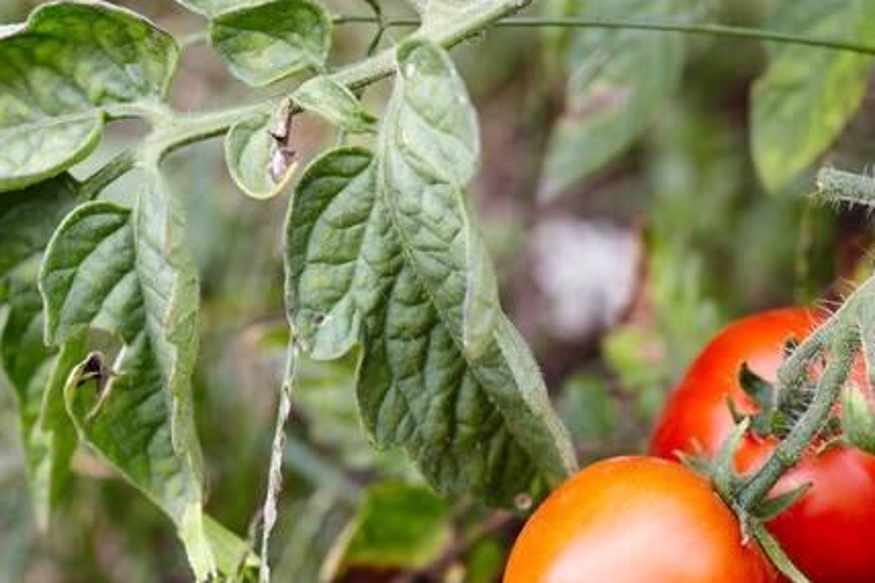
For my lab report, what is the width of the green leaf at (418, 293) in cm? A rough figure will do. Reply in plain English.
The estimated width of the green leaf at (418, 293) is 3 cm.
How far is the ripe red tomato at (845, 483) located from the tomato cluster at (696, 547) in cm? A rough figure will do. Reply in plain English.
Measured point to point, the ripe red tomato at (845, 483) and the tomato cluster at (696, 547) are 3 cm apart.
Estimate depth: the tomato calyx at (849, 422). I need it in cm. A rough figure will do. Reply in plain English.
By my estimate, the tomato calyx at (849, 422) is 41 cm from the camera.
